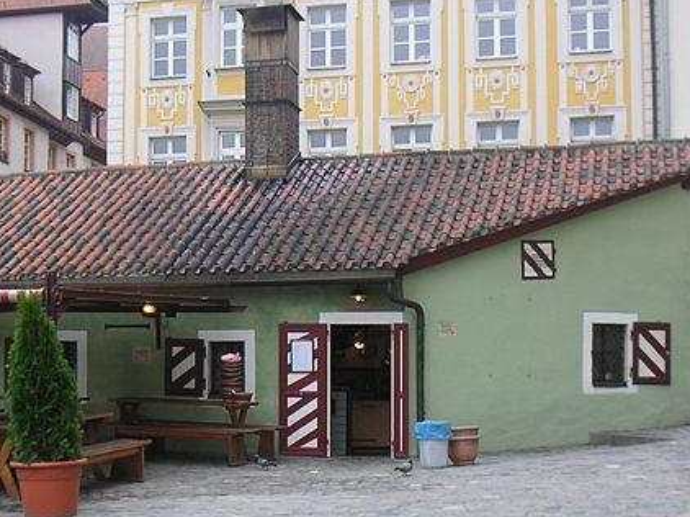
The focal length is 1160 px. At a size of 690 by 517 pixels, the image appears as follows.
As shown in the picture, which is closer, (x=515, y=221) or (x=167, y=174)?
(x=515, y=221)

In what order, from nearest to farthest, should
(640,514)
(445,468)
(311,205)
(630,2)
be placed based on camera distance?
1. (640,514)
2. (445,468)
3. (311,205)
4. (630,2)

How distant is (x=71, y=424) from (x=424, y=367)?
6286 mm

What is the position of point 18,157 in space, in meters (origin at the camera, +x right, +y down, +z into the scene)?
(-11.44, -3.54, 40.31)

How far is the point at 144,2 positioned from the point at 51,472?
2170cm

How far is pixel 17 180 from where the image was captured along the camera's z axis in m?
20.3

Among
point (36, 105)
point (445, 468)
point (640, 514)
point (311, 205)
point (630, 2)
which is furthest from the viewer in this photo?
point (36, 105)

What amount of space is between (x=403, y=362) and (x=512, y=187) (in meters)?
3.25

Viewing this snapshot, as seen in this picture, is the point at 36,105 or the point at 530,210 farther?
the point at 36,105

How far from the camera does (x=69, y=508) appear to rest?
10954 millimetres

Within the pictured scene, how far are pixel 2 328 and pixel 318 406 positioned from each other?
5.08 m

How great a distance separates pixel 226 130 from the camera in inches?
1166

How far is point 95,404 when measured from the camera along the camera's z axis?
1705cm

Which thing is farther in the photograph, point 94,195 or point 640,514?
point 94,195

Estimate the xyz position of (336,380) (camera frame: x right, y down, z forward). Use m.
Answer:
(-0.14, 1.91, 18.24)

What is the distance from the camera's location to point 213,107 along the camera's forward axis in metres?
29.3

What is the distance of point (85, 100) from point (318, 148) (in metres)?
20.5

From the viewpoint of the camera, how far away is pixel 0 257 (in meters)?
17.5

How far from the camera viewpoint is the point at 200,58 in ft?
98.2

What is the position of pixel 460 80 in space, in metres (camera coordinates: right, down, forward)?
(2.82, -4.35, 28.85)

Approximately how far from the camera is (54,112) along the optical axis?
4314 cm

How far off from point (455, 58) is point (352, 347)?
12.5 m

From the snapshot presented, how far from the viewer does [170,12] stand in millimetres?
30267
